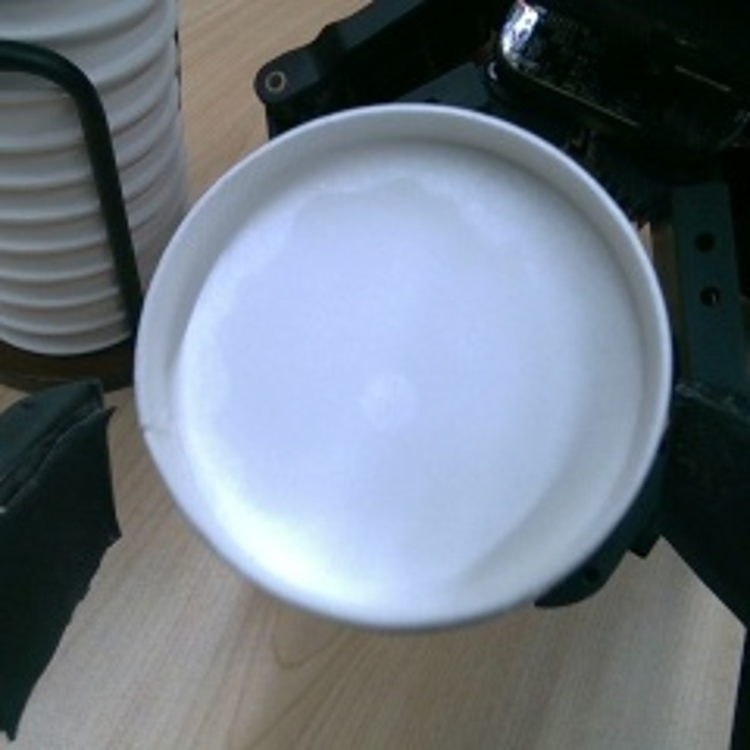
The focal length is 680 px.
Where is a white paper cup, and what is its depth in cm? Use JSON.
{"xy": [407, 351], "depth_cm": 9.4}
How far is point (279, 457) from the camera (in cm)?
9.4
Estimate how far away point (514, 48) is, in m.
0.125
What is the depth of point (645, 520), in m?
0.127
